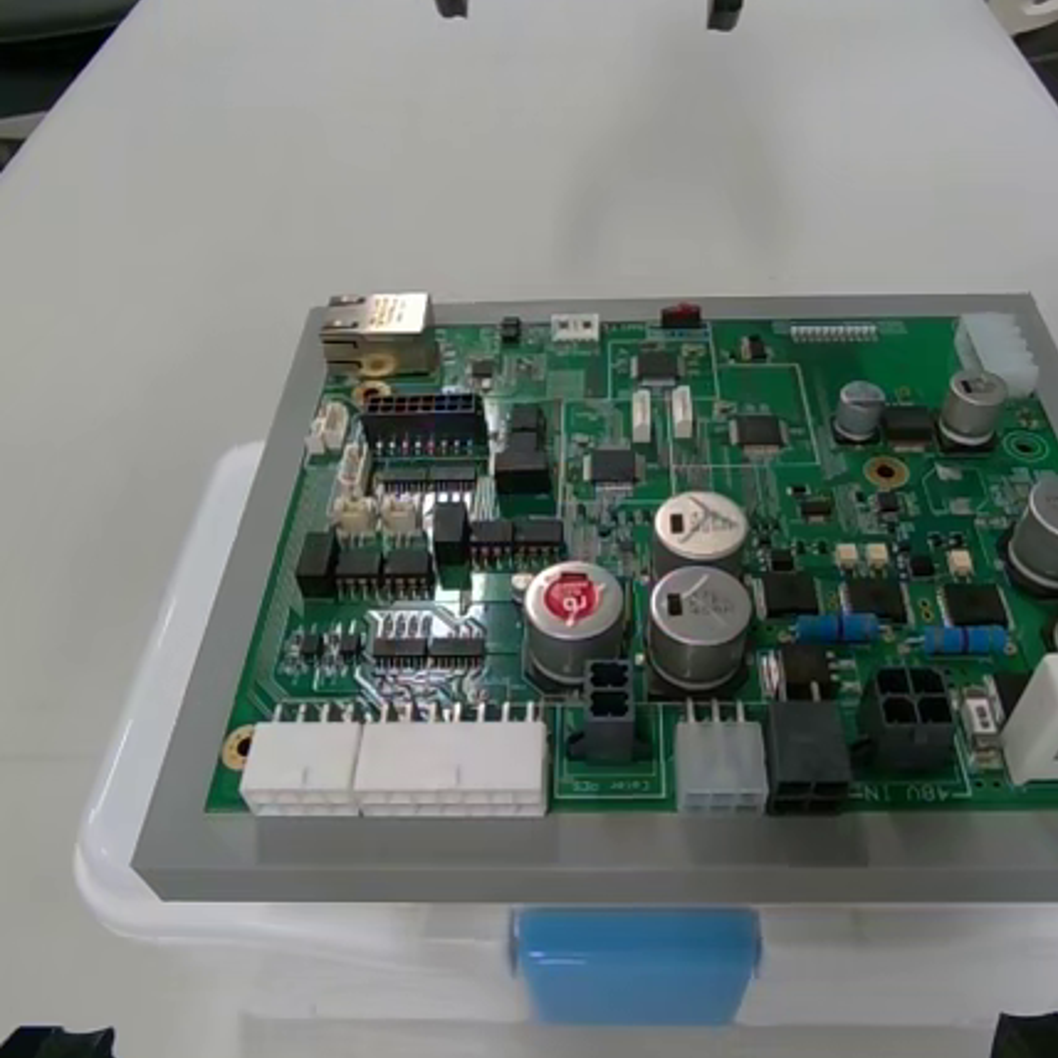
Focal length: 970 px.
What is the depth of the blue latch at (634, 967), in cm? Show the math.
Real span ≈ 5.1 cm
Edge pixels: (512, 967), (757, 967)
Apparent span = 757 - 512 = 245 px
Distance = focal length × real span / apparent span = 970 × 5.1 / 245 = 20.2 cm
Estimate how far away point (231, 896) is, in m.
0.171
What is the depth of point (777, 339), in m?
0.246
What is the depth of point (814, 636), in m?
0.184
